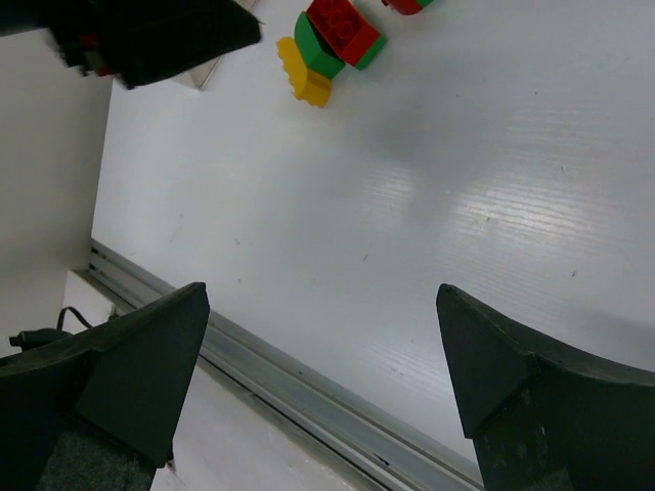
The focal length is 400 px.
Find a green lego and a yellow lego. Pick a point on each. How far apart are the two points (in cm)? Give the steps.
Green lego: pixel (319, 56), depth ≈ 32.5 cm
Yellow lego: pixel (312, 87), depth ≈ 33.6 cm
Gap in the image plane ≈ 2.2 cm
Depth gap = 33.6 − 32.5 = 1.1 cm
Total distance = √(gap in the image plane² + depth gap²) = √(2.2² + 1.1²) = 2.5 cm
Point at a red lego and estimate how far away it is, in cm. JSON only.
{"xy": [342, 26], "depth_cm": 30.7}
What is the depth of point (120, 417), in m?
0.091
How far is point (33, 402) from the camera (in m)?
0.065
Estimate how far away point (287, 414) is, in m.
0.379
